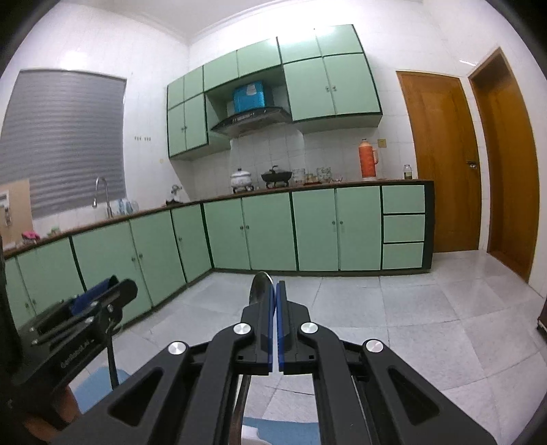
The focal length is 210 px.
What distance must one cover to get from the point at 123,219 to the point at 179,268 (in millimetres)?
695

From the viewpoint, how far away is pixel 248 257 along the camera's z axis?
2.02m

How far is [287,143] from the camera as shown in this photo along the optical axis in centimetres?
215.7

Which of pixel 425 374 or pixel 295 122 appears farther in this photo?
pixel 295 122

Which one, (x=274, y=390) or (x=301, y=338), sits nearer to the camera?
(x=301, y=338)

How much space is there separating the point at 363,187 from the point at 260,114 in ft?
3.67

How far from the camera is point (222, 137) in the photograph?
2203 mm

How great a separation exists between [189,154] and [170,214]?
991 mm

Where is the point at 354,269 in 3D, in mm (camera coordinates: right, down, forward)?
(688, 305, 1676)

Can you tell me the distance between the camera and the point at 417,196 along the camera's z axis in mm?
1347

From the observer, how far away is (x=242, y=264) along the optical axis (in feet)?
6.77

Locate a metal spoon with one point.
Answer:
(261, 282)

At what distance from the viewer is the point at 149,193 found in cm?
198.3

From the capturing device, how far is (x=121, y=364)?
0.79m

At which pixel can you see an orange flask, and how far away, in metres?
(368, 159), 1.485 metres

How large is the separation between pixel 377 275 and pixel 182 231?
1771 millimetres

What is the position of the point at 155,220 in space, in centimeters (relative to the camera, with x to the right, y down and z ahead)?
(-94.9, -10.4, 150.3)

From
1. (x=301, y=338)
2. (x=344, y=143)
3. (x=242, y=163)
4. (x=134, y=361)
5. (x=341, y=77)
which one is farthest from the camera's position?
(x=242, y=163)

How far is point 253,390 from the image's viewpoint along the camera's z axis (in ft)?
2.32
